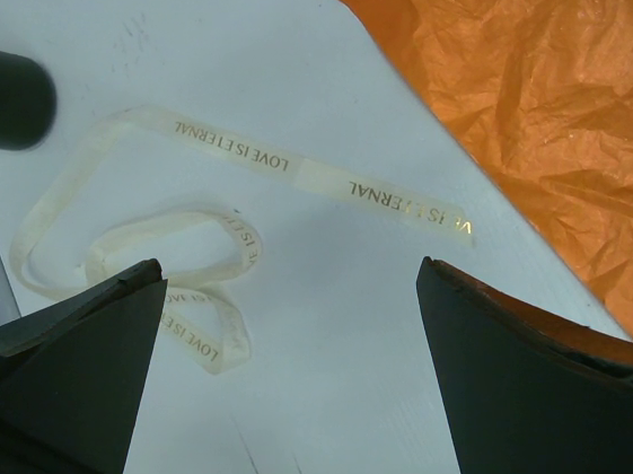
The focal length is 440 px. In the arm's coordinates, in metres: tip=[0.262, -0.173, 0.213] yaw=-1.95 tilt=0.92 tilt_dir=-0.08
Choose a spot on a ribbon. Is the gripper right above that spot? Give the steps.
Ribbon: pixel (221, 143)
Where the gripper would land: (390, 235)
Gap right in the picture: about -0.144 m
Gap up in the picture: about 0.076 m
Picture right, in the arm's axes = (cos(yaw), sin(yaw)) = (cos(-1.95), sin(-1.95)) = (-0.370, -0.929)
Picture up, in the arm's axes = (-sin(yaw), cos(yaw)) = (0.929, -0.370)
Move = gap right * picture right + gap up * picture up = -0.144 * (-0.370, -0.929) + 0.076 * (0.929, -0.370) = (0.124, 0.106) m
Target = tip + move = (0.262, -0.173) + (0.124, 0.106) = (0.386, -0.067) m
Distance to move = sqrt(0.124^2 + 0.106^2) = 0.163 m
Lined up (within 0.02 m)? 0.163 >= 0.02, so no
